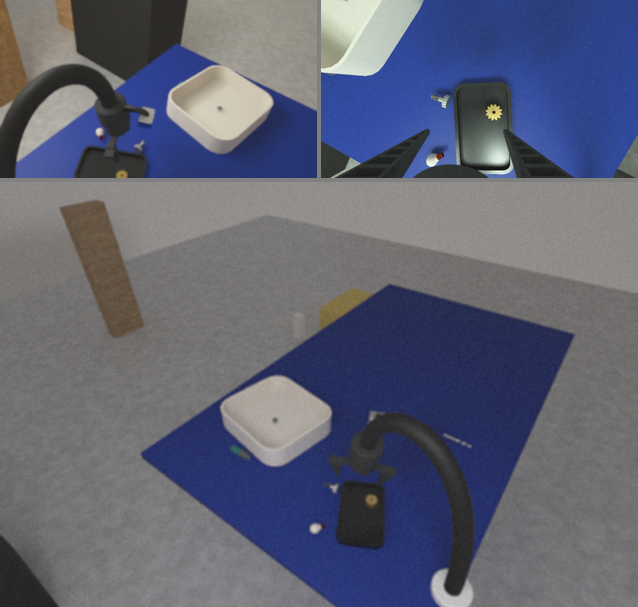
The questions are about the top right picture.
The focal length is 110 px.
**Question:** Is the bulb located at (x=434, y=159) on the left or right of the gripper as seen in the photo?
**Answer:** left

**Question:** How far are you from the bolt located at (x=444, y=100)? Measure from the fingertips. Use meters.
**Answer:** 0.100

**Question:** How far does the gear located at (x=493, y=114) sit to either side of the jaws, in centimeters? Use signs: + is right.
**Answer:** 4.8

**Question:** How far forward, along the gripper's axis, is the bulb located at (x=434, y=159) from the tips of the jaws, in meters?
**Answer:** 0.070

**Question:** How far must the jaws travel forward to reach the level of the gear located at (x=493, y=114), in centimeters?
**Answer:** 7.8

